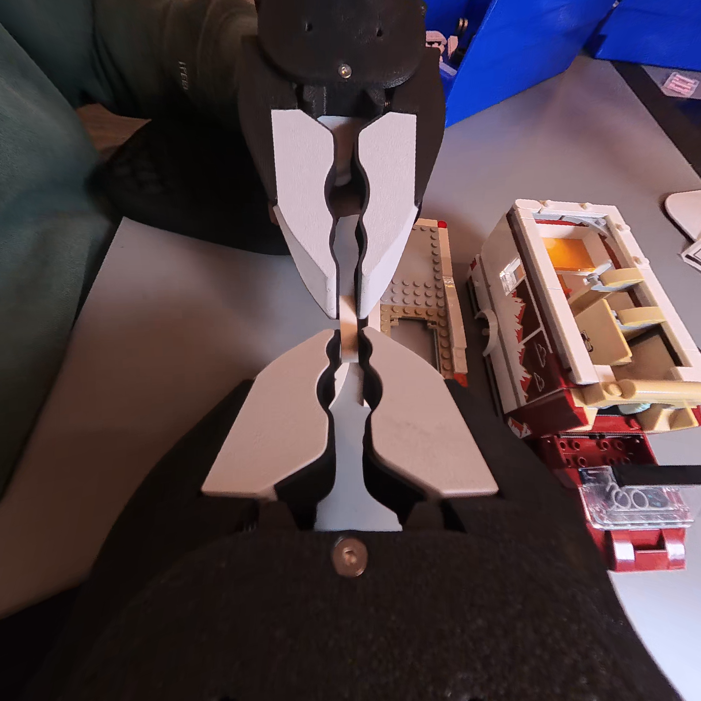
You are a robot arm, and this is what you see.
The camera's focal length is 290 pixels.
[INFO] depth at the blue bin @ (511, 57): 29.2 centimetres
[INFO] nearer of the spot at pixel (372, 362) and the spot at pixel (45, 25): the spot at pixel (372, 362)
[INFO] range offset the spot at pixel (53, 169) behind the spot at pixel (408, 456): 11.6 centimetres
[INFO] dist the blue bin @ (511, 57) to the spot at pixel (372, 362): 38.2 centimetres
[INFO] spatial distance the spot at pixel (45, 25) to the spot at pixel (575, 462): 43.9 centimetres
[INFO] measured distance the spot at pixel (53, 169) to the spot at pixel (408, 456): 27.3 centimetres
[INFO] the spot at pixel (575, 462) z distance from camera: 15.0 centimetres
